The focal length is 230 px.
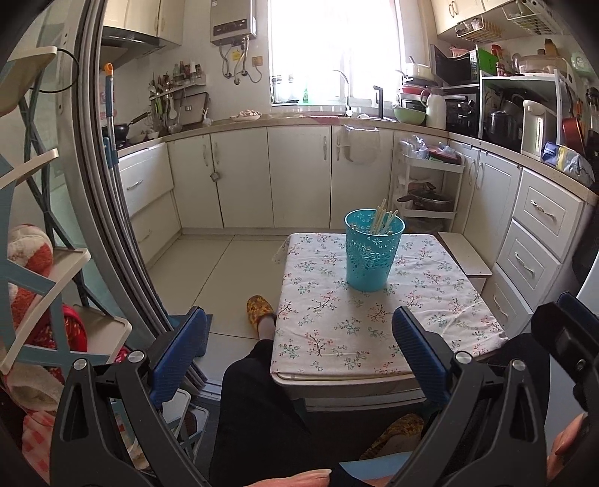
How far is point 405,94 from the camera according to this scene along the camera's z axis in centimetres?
119.3

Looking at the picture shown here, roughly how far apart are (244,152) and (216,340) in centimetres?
103.8

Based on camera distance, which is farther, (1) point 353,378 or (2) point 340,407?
(2) point 340,407

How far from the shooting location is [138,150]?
1.022 m

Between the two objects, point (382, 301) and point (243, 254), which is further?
point (243, 254)

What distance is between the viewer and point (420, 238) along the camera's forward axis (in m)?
0.689

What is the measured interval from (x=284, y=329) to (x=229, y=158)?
1186 mm

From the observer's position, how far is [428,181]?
1.195 metres

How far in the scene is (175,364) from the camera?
0.073 metres

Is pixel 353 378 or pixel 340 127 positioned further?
pixel 340 127

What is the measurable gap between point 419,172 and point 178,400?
5.179 feet

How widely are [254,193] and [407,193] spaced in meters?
0.903

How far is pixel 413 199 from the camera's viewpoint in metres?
1.097

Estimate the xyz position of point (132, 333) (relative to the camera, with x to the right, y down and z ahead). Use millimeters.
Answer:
(-416, 227, 437)

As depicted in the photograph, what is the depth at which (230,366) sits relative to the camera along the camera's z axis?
0.393m

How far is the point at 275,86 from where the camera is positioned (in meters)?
1.530

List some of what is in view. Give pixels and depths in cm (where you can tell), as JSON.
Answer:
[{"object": "floral cloth", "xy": [337, 337], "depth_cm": 39.8}, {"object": "shelf rack", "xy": [44, 300]}, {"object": "turquoise perforated utensil holder", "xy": [373, 251], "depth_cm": 43.8}]

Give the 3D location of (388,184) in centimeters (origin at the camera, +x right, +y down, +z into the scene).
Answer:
(55.0, -35.6, 128.9)
